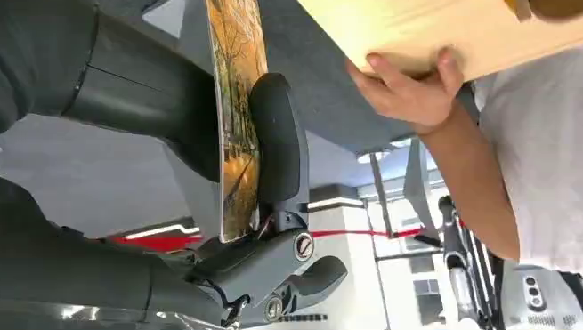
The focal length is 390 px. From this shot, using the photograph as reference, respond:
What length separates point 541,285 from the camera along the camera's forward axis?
1.565 meters

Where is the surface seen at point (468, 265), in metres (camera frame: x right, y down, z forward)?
(0.793, 0.455, 1.776)

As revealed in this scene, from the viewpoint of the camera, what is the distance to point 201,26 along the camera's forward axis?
4.270 feet

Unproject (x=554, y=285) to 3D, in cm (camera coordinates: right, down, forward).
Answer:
(101.6, 47.2, 154.8)

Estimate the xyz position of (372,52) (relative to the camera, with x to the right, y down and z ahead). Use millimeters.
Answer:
(87, -122, 431)

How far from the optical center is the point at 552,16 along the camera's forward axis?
0.142 m

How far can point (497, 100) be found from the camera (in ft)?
2.623

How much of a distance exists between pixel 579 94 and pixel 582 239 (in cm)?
24.4

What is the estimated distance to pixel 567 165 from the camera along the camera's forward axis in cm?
68.1

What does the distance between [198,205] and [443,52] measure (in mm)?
902

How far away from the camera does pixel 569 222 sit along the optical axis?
674 millimetres

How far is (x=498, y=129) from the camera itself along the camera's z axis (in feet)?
2.577

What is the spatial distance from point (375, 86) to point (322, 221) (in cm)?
504.9

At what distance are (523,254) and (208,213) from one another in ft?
2.624

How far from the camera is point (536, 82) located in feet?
2.396

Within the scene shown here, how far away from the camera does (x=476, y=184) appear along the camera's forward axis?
0.721 m
